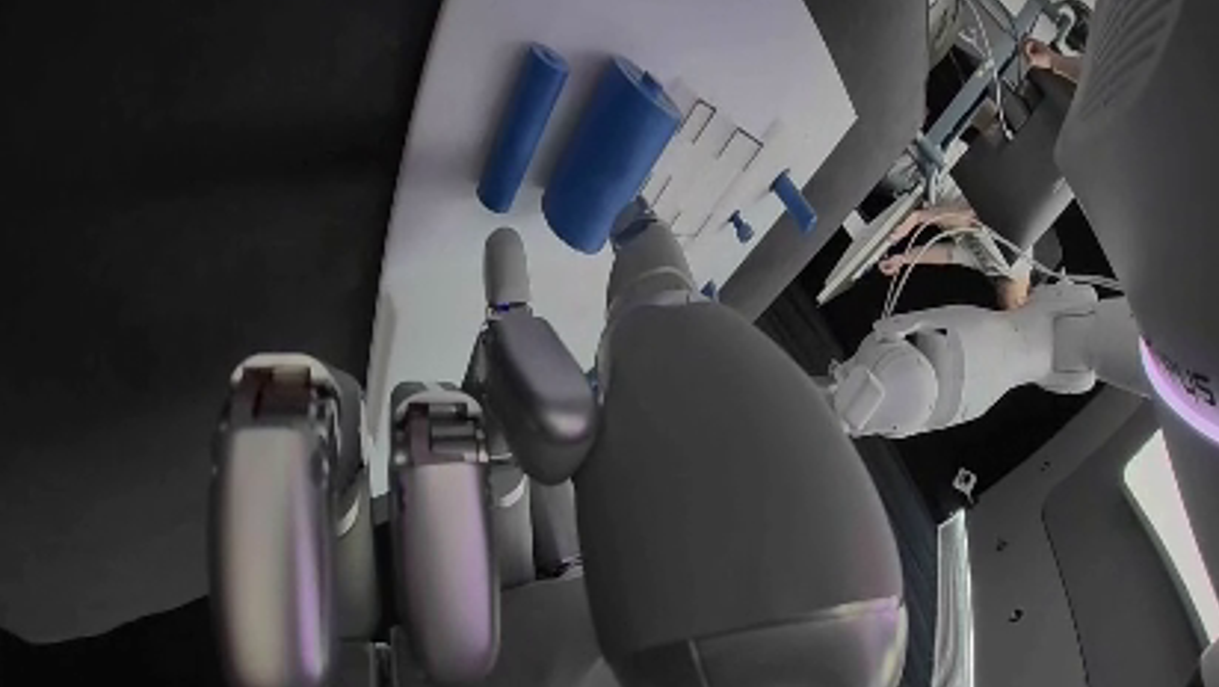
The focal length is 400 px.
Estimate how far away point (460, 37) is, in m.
0.100
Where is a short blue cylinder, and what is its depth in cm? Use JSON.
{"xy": [631, 119], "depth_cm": 13.1}
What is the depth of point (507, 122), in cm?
12.5
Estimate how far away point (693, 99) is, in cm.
16.5
